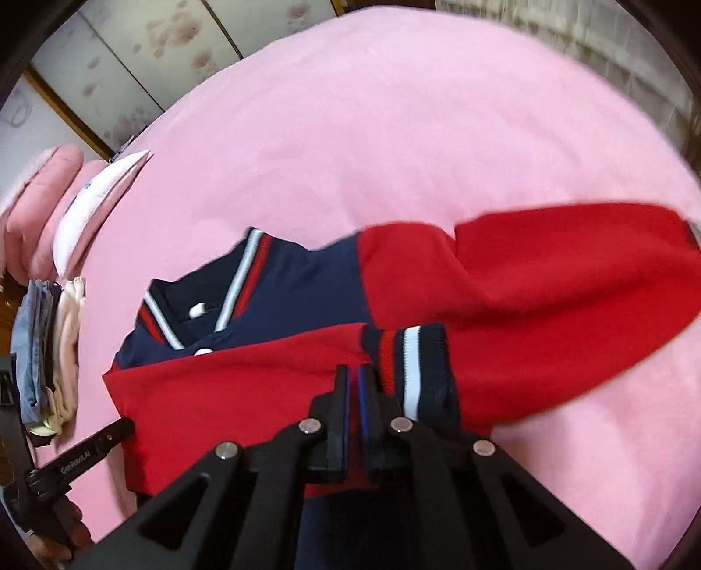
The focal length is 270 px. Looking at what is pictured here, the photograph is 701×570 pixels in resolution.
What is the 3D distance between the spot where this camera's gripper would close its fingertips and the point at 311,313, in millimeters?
45

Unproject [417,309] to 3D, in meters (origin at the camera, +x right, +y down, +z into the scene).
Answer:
(0.033, 0.004, 0.130)

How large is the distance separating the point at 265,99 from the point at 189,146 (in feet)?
0.582

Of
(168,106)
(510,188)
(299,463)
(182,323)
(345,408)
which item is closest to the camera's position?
(299,463)

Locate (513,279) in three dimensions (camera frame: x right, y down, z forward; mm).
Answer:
(81, -11, 116)

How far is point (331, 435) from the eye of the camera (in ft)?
0.249

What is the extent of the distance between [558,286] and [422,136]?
0.161 m

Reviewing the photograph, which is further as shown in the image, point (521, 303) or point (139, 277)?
point (139, 277)

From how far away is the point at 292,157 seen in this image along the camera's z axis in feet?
0.761

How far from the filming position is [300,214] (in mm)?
199

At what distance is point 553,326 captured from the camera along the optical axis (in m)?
0.107

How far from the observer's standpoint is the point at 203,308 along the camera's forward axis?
0.611 ft

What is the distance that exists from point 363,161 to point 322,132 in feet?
0.261

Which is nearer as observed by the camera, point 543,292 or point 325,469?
point 325,469

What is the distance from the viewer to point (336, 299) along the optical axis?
15.1 centimetres

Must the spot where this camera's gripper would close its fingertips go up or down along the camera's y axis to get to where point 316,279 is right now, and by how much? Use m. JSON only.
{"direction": "up", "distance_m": 0.049}

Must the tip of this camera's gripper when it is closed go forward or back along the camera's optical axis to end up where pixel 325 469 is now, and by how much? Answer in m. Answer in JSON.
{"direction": "back", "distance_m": 0.064}

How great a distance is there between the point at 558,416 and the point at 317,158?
263 mm

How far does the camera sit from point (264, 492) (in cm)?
5.0

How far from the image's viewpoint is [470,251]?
0.134m

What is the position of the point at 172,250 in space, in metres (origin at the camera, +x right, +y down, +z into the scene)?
(-0.196, -0.055, 0.244)

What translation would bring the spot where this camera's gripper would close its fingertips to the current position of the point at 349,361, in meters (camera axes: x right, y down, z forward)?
(-0.002, -0.007, 0.000)

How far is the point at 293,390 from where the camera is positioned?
0.136m

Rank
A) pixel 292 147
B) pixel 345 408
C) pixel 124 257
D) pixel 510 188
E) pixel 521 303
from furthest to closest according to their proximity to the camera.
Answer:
pixel 124 257, pixel 292 147, pixel 510 188, pixel 521 303, pixel 345 408

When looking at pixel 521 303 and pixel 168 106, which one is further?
pixel 168 106

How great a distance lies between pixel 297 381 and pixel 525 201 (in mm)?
180

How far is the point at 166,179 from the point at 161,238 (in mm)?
176
